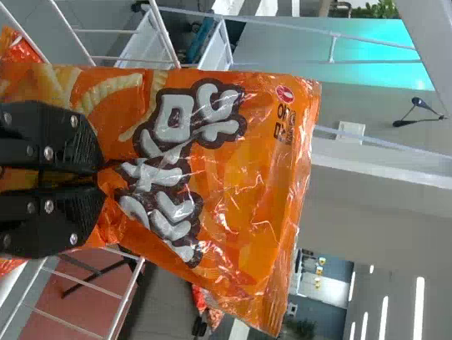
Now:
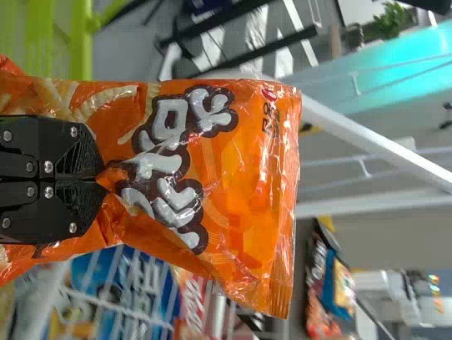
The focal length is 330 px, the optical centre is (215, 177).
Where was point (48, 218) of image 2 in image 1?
on the gripper
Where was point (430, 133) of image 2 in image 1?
[382, 128]
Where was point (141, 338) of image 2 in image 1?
out of view
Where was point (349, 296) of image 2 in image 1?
hidden
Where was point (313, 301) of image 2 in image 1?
hidden
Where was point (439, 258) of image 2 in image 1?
[340, 248]
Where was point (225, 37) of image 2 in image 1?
out of view
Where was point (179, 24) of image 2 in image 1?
out of view
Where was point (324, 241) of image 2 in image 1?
hidden
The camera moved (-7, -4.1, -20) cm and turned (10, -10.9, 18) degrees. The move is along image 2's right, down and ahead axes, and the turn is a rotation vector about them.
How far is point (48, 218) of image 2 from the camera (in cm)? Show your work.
In image 1: it moves with the camera, so can't triangulate
Depth ≈ 12.8 cm
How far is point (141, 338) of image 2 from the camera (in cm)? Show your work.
In image 1: out of view, so can't triangulate
Depth ≈ 37.9 cm
